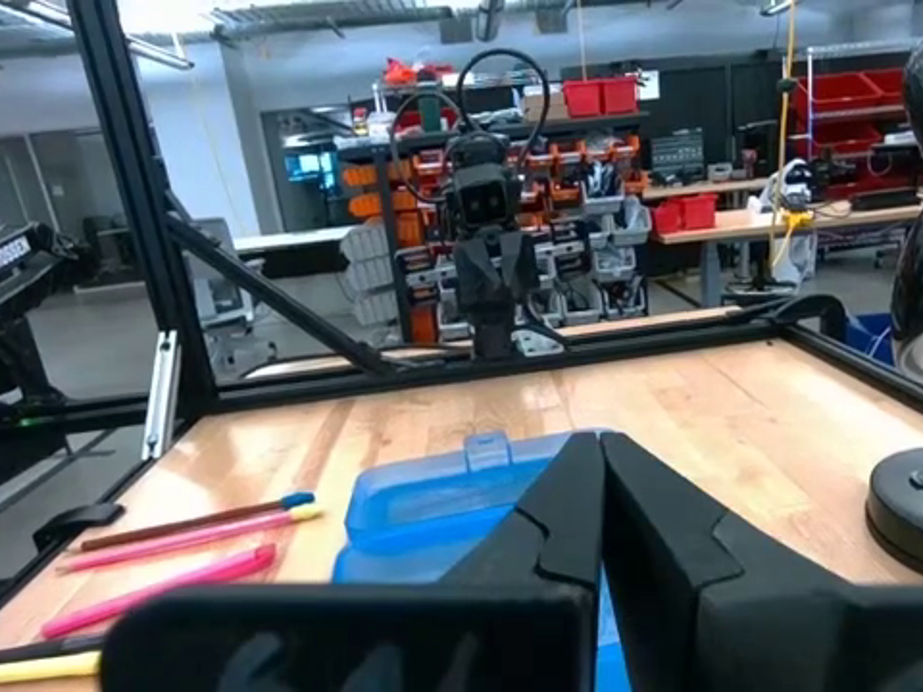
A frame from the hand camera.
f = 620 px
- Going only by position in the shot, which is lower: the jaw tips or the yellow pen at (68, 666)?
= the yellow pen at (68, 666)
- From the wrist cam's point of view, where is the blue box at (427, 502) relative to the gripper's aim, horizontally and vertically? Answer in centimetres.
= left 8.1 / down 17.9
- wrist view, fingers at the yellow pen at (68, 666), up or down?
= down
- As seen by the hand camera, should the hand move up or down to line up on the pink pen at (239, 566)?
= down
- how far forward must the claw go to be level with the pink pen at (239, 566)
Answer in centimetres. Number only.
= 24.2
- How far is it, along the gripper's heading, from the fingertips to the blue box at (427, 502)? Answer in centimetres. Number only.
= 24.6
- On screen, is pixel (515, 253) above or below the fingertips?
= above
